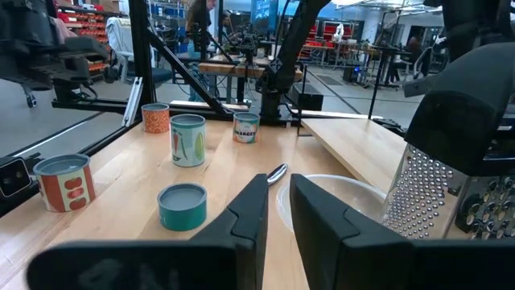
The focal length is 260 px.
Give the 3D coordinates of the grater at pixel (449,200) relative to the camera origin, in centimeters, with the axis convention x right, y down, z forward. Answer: (12.7, 3.7, 17.0)
